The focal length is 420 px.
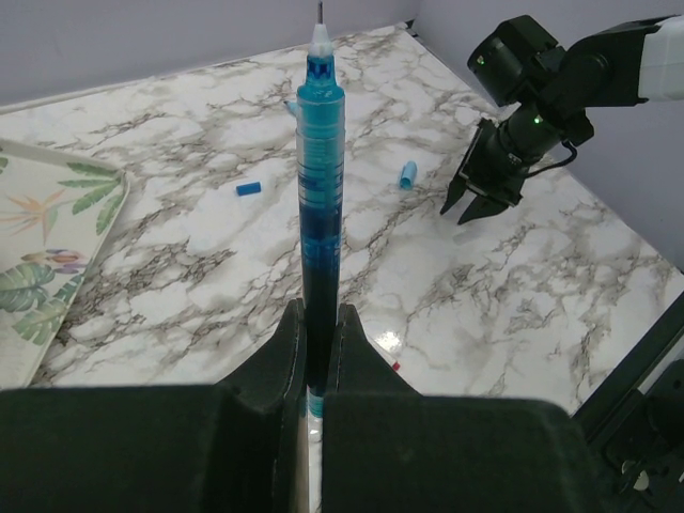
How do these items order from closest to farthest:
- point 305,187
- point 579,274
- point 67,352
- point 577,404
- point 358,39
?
point 305,187, point 67,352, point 577,404, point 579,274, point 358,39

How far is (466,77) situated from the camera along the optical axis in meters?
0.842

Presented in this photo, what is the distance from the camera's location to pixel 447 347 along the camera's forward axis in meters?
0.485

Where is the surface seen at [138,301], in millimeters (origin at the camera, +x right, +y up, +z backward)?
(-218, -43, -440)

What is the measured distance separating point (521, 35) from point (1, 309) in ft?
1.861

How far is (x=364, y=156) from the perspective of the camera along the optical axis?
0.627m

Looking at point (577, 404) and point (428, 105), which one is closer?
point (577, 404)

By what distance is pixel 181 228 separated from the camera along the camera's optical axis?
497 millimetres

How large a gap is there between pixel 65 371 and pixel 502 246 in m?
0.539

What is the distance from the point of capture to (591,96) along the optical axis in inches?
14.08

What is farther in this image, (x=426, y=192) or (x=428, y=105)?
(x=428, y=105)

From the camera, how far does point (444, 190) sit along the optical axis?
2.038 ft

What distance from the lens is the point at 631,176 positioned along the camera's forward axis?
0.678 metres

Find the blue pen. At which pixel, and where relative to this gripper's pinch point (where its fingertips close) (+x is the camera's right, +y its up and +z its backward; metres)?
(319, 214), offset (0.001, 0.029, 0.056)

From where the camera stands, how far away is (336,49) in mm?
761

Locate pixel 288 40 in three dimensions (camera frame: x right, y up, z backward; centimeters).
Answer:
(-10.0, 39.0, -73.1)

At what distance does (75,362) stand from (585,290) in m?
0.619

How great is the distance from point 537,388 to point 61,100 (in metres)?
0.718
